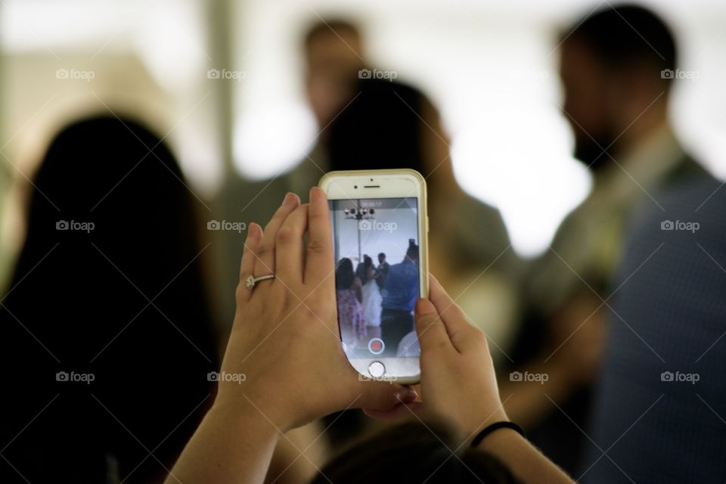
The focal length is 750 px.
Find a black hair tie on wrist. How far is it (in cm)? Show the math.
Location: (496, 428)
Edge pixels: (471, 441), (518, 425)
Span in the image = sqrt((518 - 471)**2 + (441 - 425)**2) = 50 px
Real span ~ 3.0 cm
Depth = focal length * real span / span in the image = 750 * 3.0 / 50 = 45.0 cm
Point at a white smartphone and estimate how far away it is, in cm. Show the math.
Location: (379, 268)
Edge pixels: (374, 171), (385, 380)
Span in the image = sqrt((385 - 374)**2 + (380 - 171)**2) = 209 px
Real span ~ 15.2 cm
Depth = focal length * real span / span in the image = 750 * 15.2 / 209 = 54.5 cm
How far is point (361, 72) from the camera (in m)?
0.67
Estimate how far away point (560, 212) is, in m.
0.67
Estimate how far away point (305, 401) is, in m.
0.48
